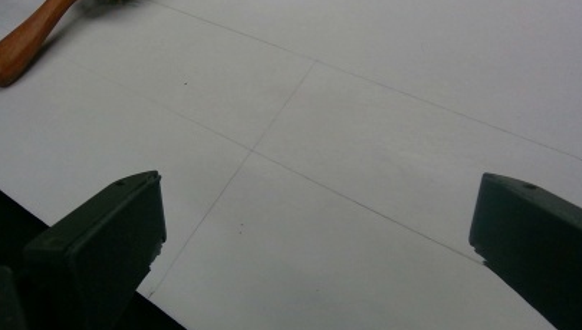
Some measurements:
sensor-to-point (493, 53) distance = 0.241 metres
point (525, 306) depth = 0.162 metres
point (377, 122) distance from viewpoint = 0.218 metres
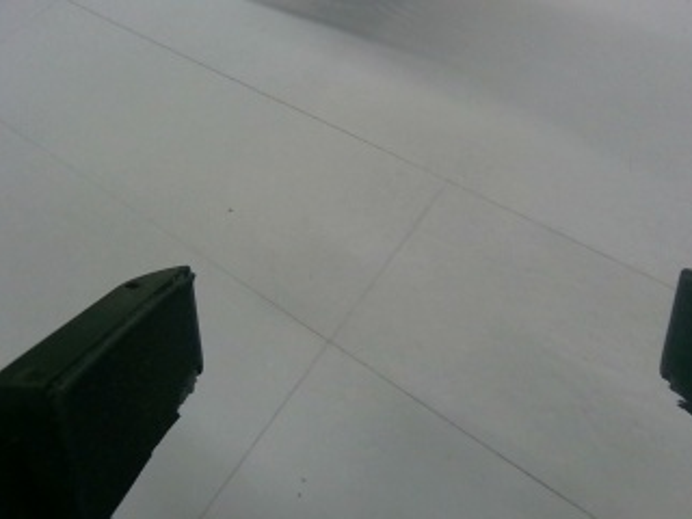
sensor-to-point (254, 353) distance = 0.197 metres
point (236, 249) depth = 0.221 metres
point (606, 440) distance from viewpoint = 0.159 metres
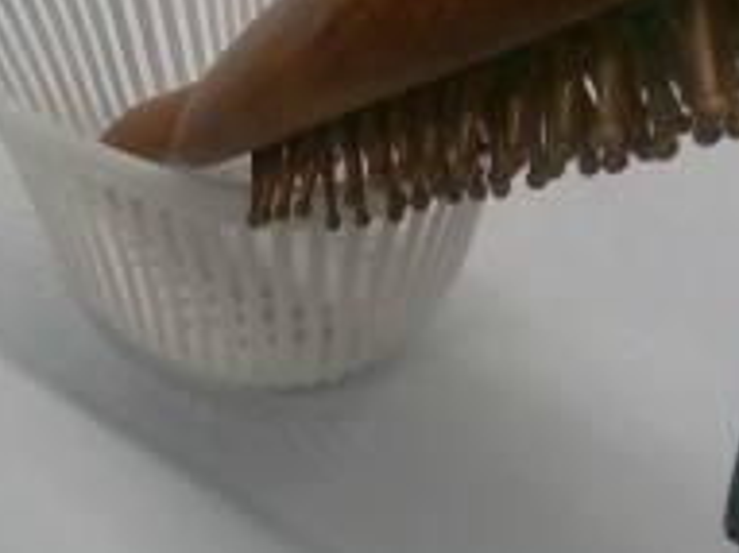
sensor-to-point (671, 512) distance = 0.226 metres
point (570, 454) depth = 0.233 metres
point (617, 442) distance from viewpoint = 0.236 metres
